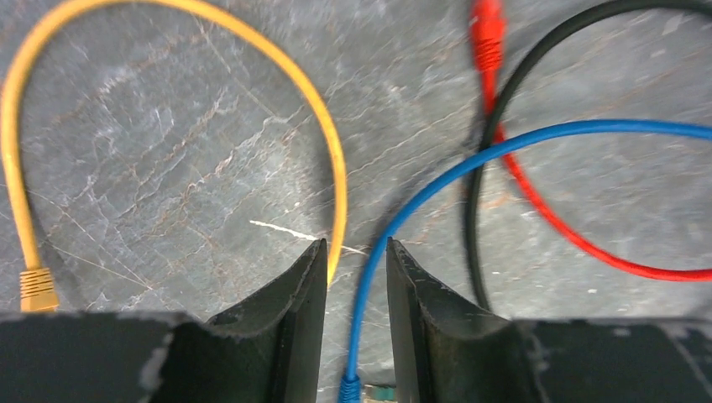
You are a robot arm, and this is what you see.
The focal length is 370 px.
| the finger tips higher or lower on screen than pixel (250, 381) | Higher. |
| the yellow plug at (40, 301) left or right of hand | Left. |
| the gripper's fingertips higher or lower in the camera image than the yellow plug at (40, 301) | Higher. |
